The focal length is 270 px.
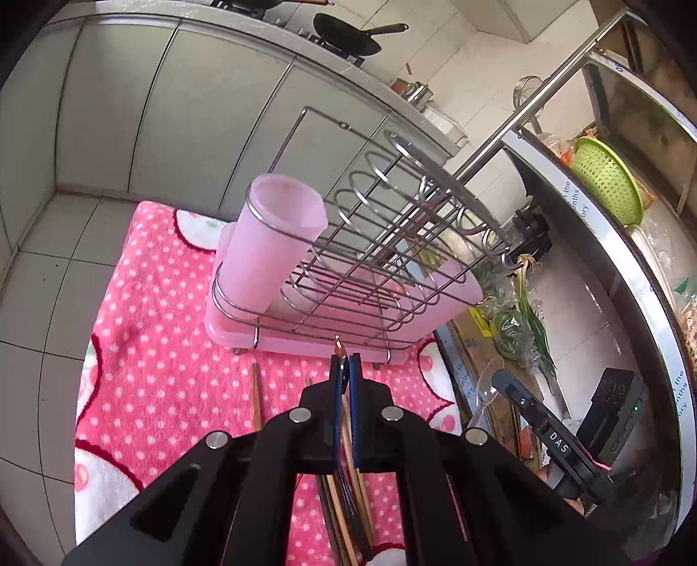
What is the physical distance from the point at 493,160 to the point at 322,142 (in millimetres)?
676

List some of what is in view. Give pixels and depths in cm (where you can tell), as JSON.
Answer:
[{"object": "green basket", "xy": [606, 179]}, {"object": "pink towel", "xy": [164, 348], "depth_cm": 21.3}]

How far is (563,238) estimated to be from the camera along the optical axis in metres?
0.630

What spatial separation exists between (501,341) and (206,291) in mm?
607

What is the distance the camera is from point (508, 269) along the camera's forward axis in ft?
1.912

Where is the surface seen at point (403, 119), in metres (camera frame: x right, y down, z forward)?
(0.215, -0.660, 0.829)

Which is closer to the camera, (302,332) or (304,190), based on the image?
(304,190)

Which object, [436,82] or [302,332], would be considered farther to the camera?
[436,82]

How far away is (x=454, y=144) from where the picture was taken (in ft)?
3.159

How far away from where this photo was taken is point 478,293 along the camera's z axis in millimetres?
292

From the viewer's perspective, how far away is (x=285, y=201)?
18.6 centimetres

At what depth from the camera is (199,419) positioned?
0.645 ft

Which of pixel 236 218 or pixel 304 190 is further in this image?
pixel 236 218

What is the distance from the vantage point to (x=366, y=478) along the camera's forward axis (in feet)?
0.827

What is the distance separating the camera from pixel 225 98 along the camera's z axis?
1.969ft

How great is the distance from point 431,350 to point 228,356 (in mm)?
332

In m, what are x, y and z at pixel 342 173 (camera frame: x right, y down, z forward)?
(-0.015, -0.483, 0.990)

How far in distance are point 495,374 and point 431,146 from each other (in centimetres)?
103.6
